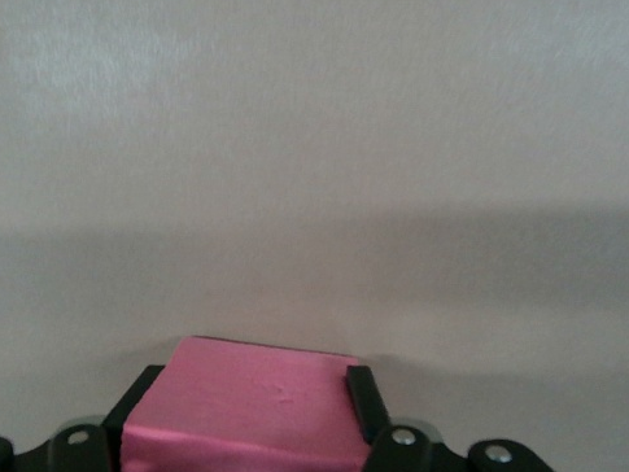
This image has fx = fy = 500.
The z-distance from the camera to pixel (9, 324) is 17 centimetres.
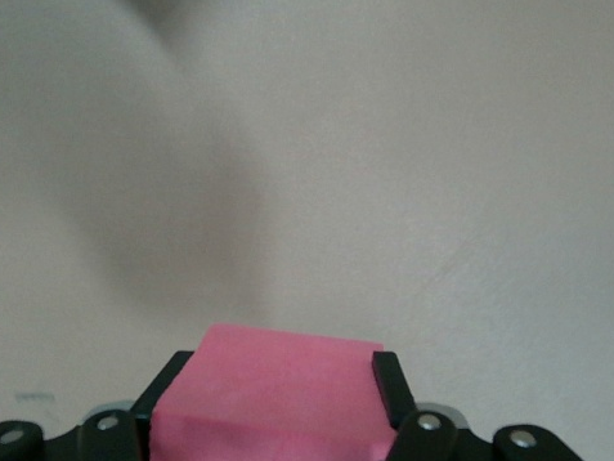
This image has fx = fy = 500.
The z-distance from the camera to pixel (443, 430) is 11 centimetres.
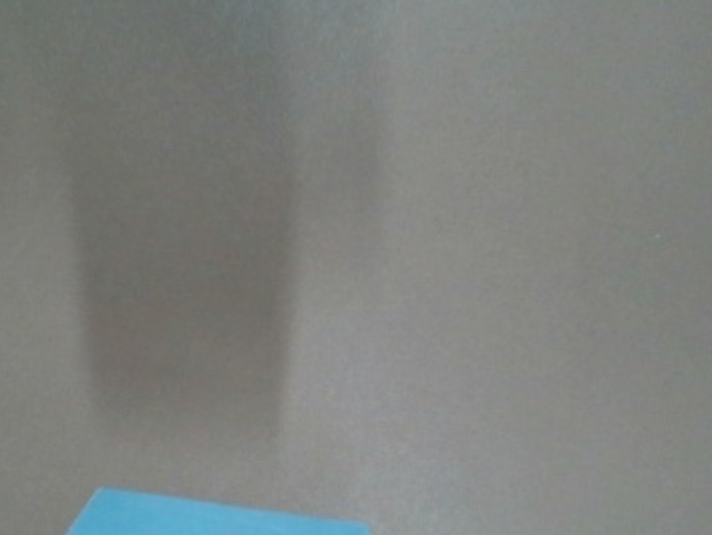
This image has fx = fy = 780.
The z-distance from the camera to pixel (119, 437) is 27 centimetres.
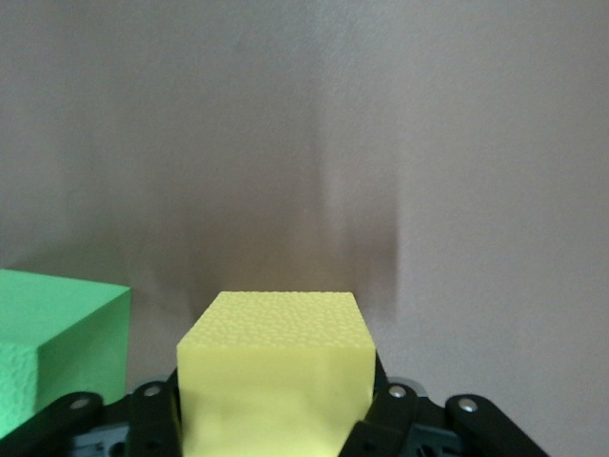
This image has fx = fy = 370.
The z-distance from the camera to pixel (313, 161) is 16 centimetres.
